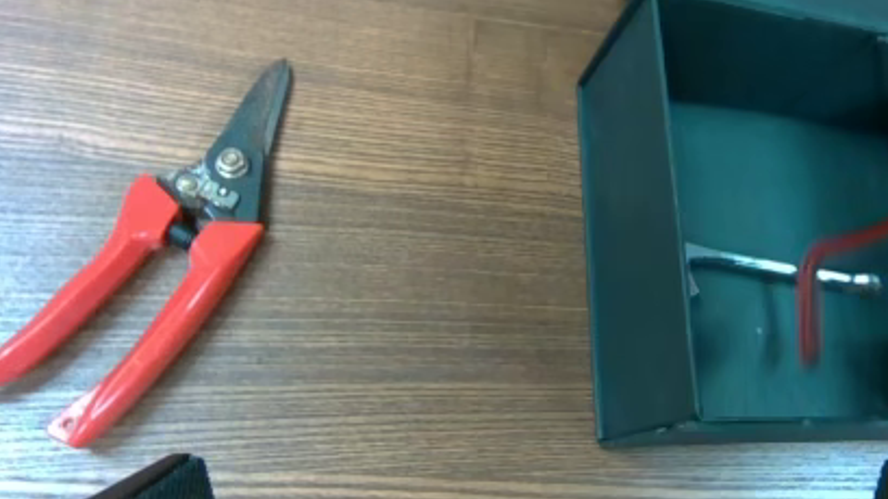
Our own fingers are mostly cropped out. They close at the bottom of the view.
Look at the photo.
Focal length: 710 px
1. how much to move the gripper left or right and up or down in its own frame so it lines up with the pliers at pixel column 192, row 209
left by 137 millimetres and down by 36 millimetres
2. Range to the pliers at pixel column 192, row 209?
approximately 271 millimetres
